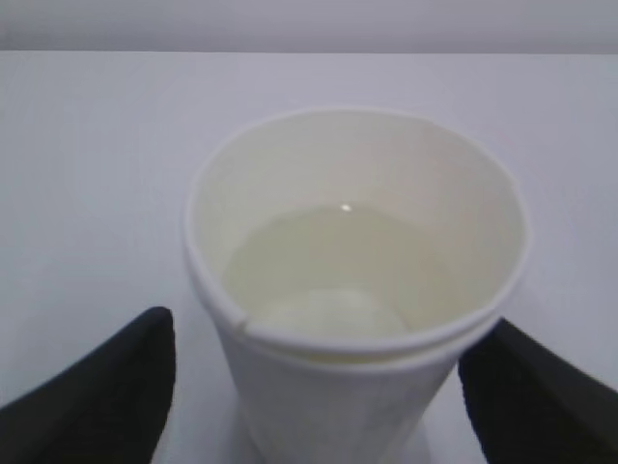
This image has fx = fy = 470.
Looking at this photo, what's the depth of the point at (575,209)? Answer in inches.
9.4 inches, roughly.
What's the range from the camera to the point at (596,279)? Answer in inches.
8.0 inches.
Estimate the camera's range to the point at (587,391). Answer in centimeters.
I'd estimate 7.7 centimeters.
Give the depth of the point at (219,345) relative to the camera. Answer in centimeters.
About 17.0 centimeters from the camera.
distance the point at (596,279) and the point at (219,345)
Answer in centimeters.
It comes to 15.8 centimeters.
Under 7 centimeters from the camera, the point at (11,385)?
no
